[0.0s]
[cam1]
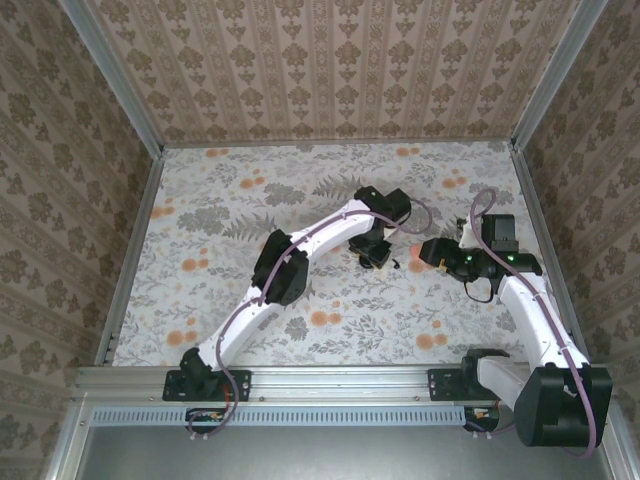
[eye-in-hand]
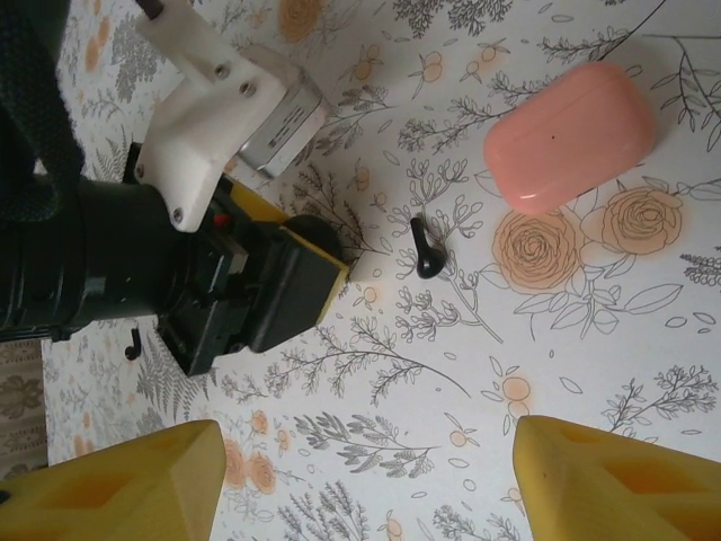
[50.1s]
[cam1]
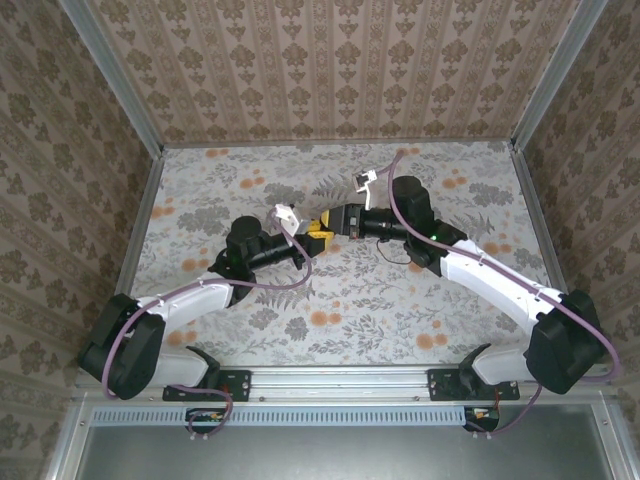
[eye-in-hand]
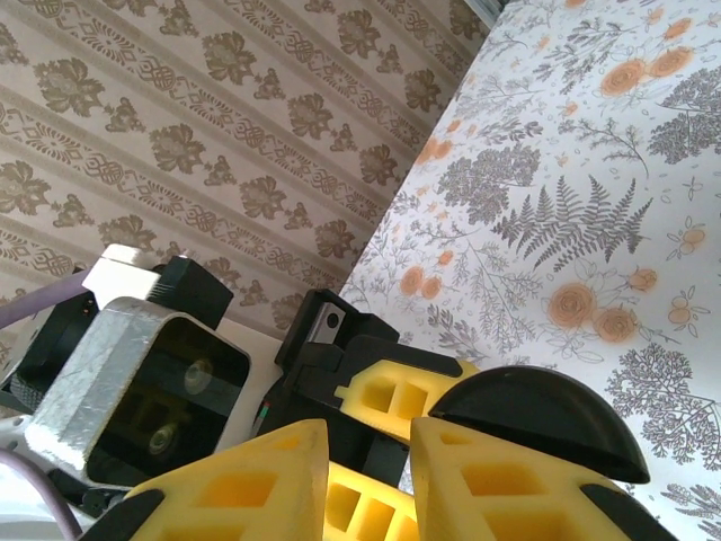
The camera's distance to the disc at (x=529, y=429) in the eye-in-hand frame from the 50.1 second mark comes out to 4 in.
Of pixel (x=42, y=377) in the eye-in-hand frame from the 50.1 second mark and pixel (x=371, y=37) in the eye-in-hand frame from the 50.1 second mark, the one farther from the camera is pixel (x=371, y=37) in the eye-in-hand frame from the 50.1 second mark.
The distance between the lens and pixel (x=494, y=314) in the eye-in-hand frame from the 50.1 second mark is 17 in.
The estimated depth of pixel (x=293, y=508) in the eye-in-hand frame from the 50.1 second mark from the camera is 2 in.
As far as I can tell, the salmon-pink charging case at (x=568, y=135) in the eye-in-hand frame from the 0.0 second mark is 7 in from the camera.
